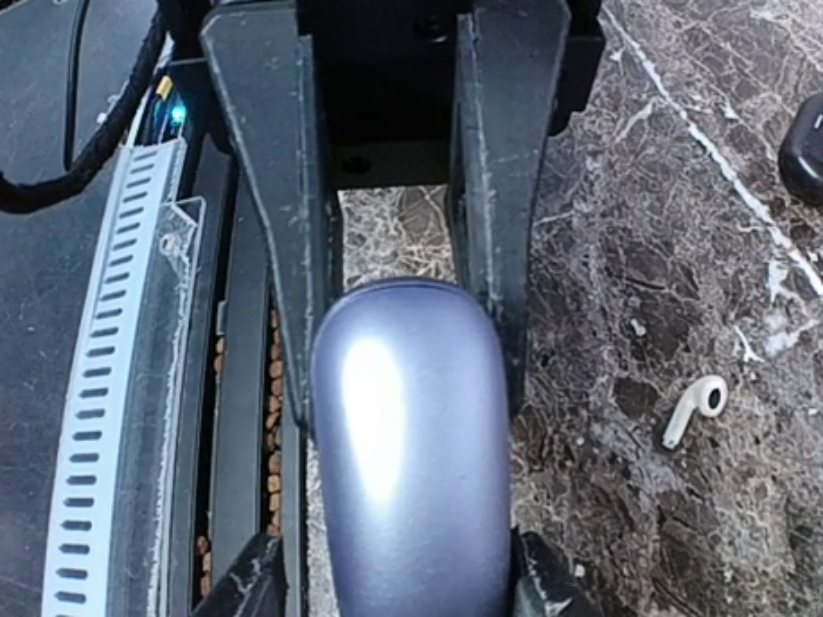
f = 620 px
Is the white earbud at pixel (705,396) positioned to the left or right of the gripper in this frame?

Right

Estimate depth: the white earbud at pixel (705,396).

192 mm

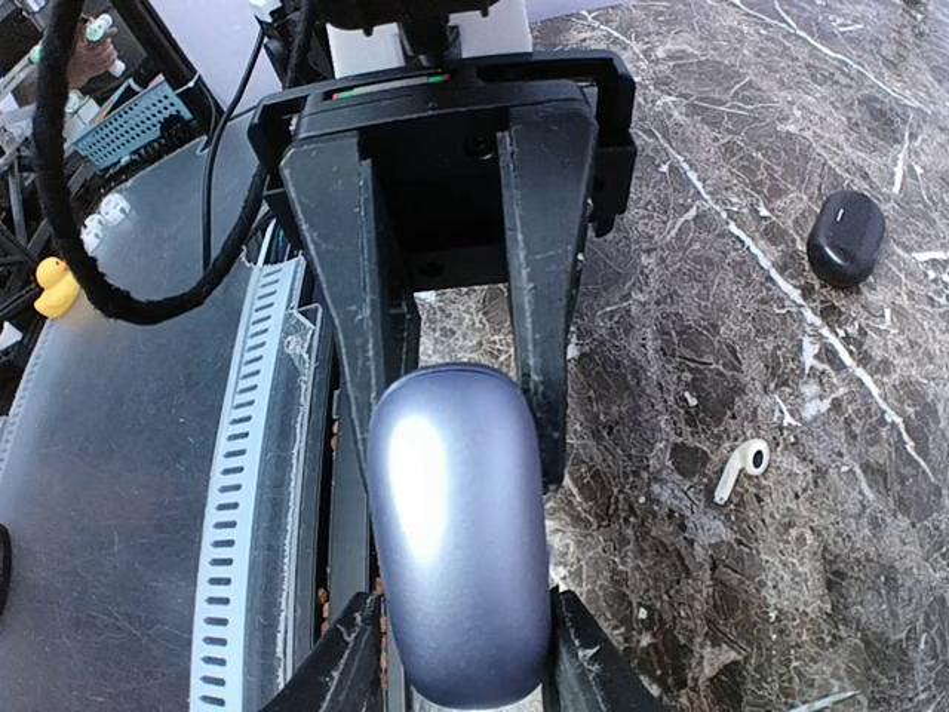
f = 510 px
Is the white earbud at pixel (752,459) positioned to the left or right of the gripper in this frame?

Right

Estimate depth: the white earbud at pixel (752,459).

177 mm

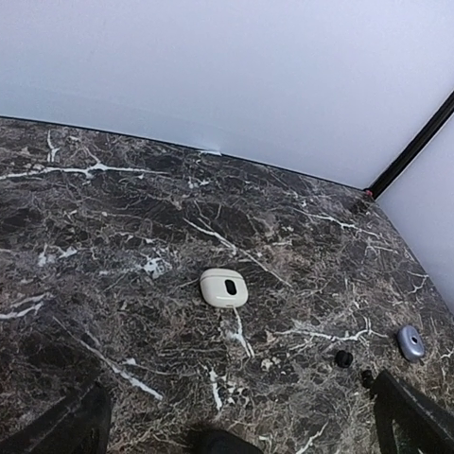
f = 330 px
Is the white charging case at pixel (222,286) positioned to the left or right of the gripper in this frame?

Left

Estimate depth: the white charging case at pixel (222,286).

337 mm

